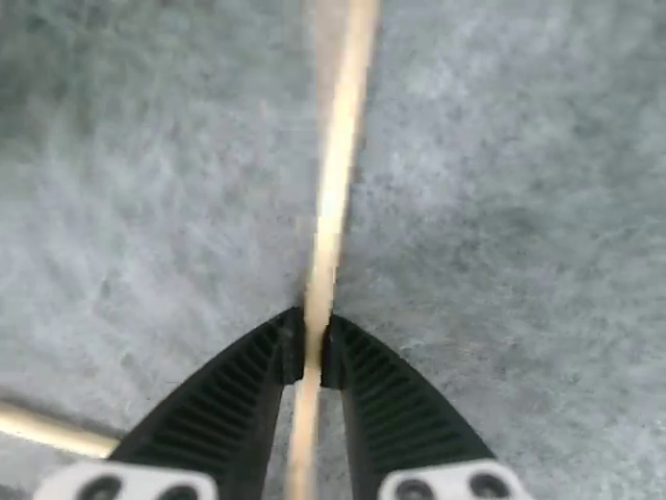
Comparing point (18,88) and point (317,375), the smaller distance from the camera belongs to point (18,88).
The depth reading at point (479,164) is 10.9 cm.
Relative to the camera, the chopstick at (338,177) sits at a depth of 10.8 cm.
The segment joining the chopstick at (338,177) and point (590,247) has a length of 6.6 cm.
